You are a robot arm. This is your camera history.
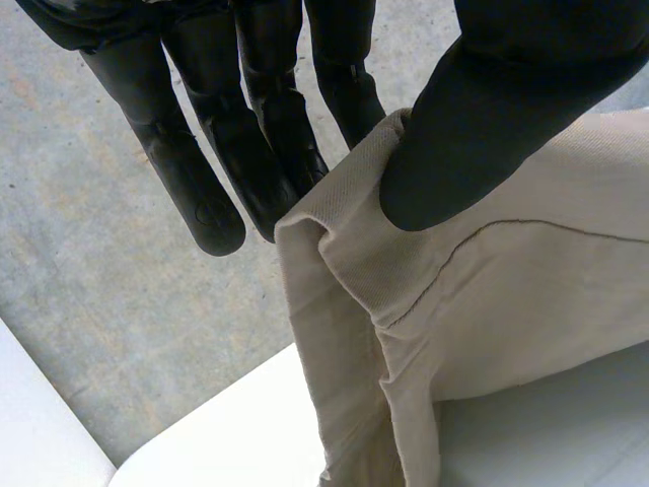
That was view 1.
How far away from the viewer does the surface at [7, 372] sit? 57.4 centimeters
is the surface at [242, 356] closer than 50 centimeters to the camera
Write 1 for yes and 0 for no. 0
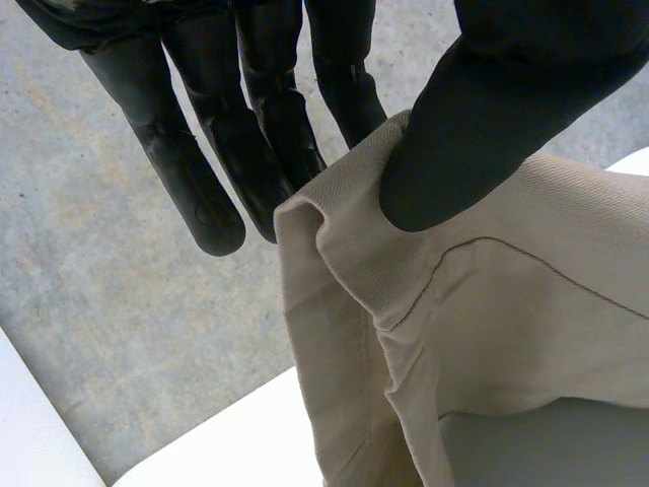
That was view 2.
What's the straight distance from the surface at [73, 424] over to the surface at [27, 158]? 43.3 centimeters
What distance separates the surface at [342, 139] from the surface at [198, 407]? 53.3 centimeters
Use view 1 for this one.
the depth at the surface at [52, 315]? 63.9 centimeters
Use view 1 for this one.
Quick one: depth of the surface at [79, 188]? 64.3 centimeters
